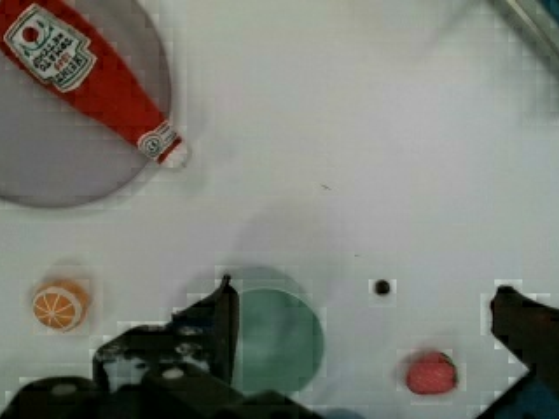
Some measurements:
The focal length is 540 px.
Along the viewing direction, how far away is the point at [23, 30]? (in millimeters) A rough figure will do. 428
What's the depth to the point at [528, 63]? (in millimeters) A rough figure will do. 523
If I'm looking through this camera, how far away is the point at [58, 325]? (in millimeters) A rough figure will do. 494
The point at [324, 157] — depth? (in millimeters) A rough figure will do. 527
